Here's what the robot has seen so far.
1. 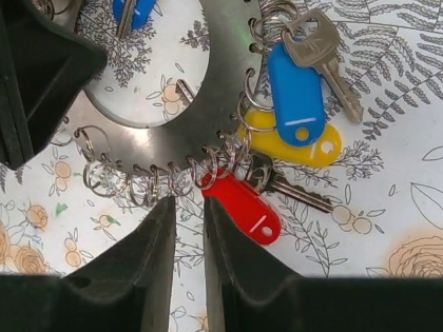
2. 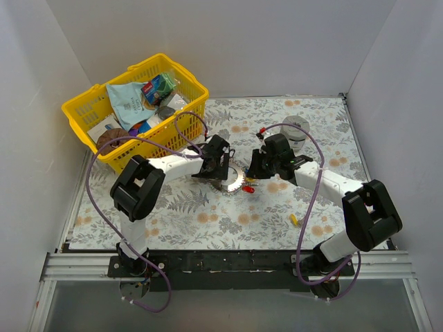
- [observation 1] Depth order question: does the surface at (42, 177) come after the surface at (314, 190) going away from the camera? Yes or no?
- Yes
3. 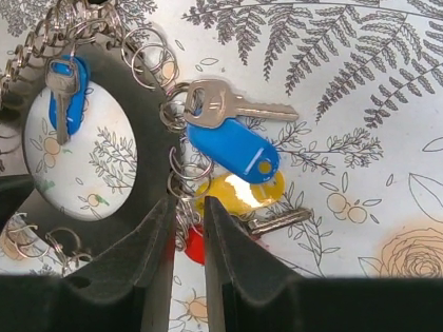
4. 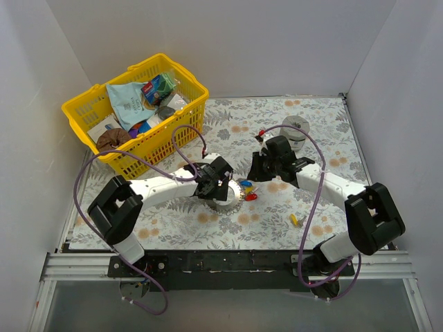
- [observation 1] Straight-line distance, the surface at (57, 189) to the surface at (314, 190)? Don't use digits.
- Sixteen centimetres
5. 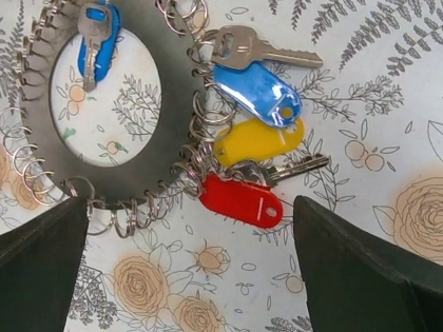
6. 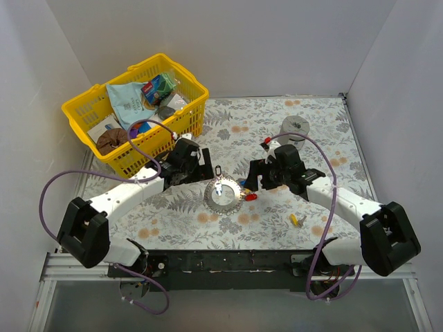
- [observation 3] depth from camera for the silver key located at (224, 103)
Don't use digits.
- Twenty centimetres
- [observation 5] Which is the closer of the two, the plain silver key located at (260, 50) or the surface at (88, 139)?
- The plain silver key located at (260, 50)
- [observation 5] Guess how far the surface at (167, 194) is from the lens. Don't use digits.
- Twenty-four centimetres
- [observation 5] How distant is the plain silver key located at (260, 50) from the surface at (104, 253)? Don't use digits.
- Sixteen centimetres
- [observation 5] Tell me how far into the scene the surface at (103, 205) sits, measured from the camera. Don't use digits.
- Twenty-six centimetres
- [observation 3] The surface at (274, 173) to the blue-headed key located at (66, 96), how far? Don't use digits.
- Thirteen centimetres
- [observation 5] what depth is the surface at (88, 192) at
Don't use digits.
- Twenty-six centimetres
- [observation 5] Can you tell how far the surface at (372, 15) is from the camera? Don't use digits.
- Nineteen centimetres
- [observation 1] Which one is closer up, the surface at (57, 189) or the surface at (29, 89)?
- The surface at (29, 89)
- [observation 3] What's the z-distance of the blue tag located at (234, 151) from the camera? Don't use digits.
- Twenty centimetres
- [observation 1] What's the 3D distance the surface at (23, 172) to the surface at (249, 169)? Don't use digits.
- Sixteen centimetres
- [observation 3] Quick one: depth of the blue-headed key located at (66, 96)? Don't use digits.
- Twenty-three centimetres
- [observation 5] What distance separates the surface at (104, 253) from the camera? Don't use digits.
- Twenty-seven centimetres
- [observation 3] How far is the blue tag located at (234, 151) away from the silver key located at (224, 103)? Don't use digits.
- Two centimetres
